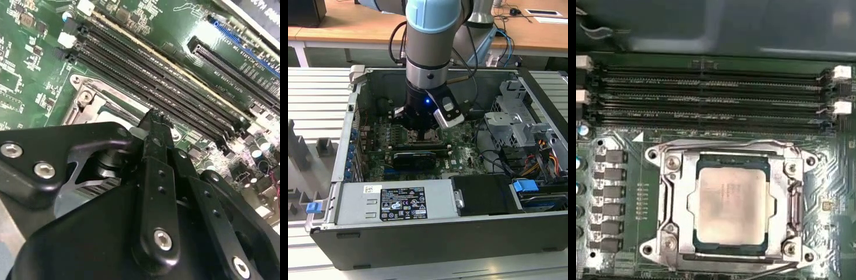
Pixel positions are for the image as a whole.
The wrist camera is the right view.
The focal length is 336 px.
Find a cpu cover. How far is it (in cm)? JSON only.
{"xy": [673, 209], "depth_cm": 19.2}
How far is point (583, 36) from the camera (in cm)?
19.2
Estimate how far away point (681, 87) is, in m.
0.201
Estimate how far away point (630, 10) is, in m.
0.169
